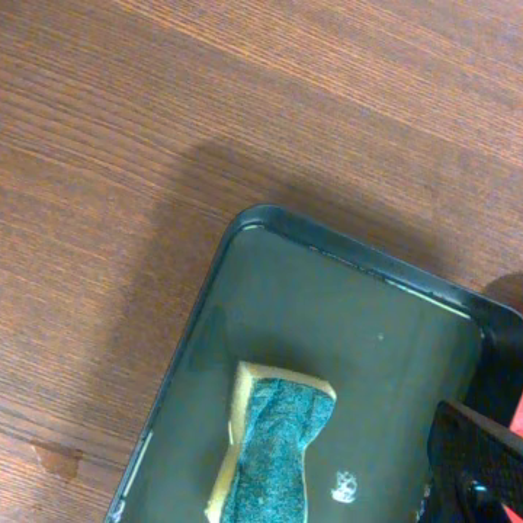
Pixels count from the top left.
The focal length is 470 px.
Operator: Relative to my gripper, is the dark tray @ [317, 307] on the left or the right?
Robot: With respect to the fingers, the dark tray @ [317, 307] is located on the right.
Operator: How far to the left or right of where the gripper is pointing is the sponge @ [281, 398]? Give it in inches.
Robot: Lining my fingers up with the sponge @ [281, 398] takes a sideways move of 1.8 inches right.
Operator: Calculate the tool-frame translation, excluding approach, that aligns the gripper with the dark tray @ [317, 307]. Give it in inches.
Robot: The in-plane displacement from the gripper axis to the dark tray @ [317, 307] amounts to 2.9 inches right and 3.2 inches down.
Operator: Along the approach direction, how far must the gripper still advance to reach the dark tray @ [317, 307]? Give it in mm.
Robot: In the gripper's forward direction, the gap from the tips to the dark tray @ [317, 307] measures 181 millimetres.
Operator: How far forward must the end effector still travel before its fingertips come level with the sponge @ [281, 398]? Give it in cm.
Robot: The sponge @ [281, 398] lies ahead of the gripper tips, along the gripper axis, by 13.0 centimetres.
